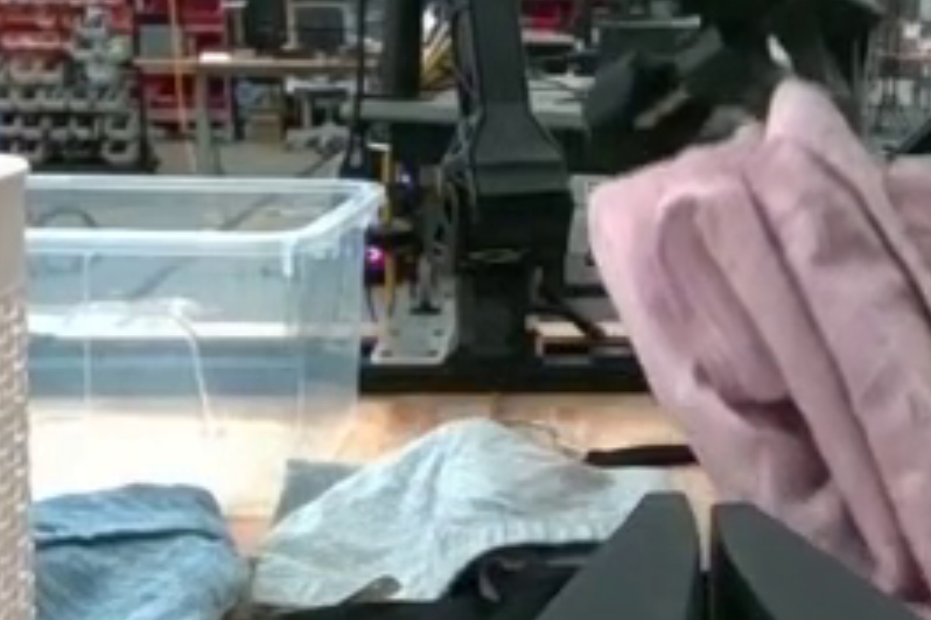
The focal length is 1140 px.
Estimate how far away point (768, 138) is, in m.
0.450
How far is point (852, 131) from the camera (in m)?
0.453
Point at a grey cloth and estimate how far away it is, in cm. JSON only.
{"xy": [474, 492], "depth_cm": 49.0}
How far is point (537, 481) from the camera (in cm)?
49.8
